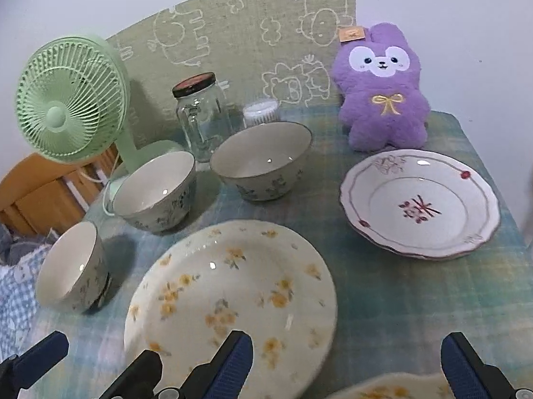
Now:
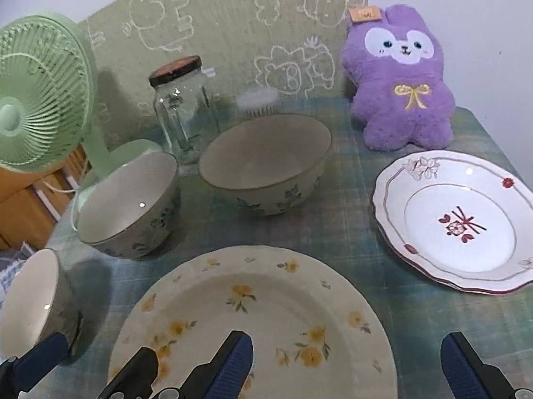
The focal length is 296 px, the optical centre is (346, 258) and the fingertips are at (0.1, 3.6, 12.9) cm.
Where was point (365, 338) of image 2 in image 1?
[317, 284]
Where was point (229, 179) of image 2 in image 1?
[232, 170]
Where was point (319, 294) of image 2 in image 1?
[288, 253]
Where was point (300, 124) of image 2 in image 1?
[289, 129]
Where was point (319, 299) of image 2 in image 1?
[288, 256]
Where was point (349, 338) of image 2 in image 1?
[306, 284]
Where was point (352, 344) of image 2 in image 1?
[308, 289]
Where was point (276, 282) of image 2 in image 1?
[260, 245]
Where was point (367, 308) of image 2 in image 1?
[322, 264]
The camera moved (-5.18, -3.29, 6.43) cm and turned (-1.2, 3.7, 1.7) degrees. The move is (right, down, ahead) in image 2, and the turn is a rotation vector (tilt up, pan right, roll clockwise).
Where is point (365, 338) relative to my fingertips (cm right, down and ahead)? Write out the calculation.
Same point in image 1: (317, 284)
Lens distortion: small
With the camera's turn undone = (317, 284) rotated by (1.2, -3.7, -1.7) degrees = (298, 279)
Shift in x = 298 - 365 = -67 px
Pixels from centre = 298 - 346 = -48 px
Depth = (focal length · move right - pixels from centre · move ahead) / shift = (296 · (-5.18) - (-48) · 6.43) / (-67) = (-1533.28 - (-308.64)) / (-67) = -1224.64 / (-67) = 18.3 cm
Right of the camera ≈ 1.2 cm
Down from the camera ≈ 5.1 cm
Offset = (right, down, depth) - fingertips = (1.2, 5.1, 18.3) - (0.1, 3.6, 12.9) = (1.1, 1.5, 5.4) cm
If I closed now, would that point be between the fingertips? no
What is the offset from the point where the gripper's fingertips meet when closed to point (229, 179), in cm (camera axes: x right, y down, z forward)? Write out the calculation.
Same point in image 1: (232, 170)
Lens distortion: too large to triangulate
Depth ≈ 26.5 cm
Right of the camera ≈ -11.4 cm
Down from the camera ≈ -7.7 cm
Offset = (right, down, depth) - fingertips = (-11.4, -7.7, 26.5) - (0.1, 3.6, 12.9) = (-11.5, -11.3, 13.6) cm
If I closed now, would that point be between the fingertips? no
